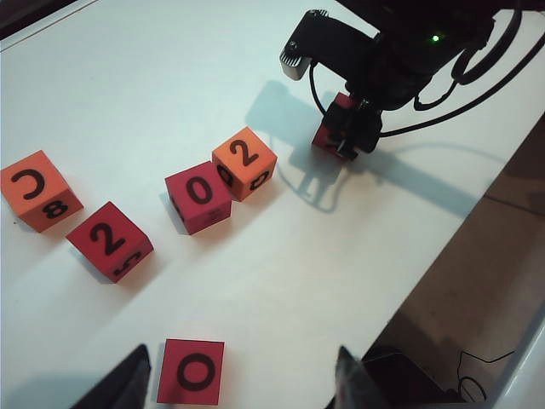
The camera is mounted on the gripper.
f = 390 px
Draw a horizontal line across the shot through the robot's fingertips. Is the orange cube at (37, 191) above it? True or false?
true
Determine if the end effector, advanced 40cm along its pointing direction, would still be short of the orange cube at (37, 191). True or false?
false
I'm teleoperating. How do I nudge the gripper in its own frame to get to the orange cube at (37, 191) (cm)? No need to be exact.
22cm to the left, 9cm down, 26cm forward
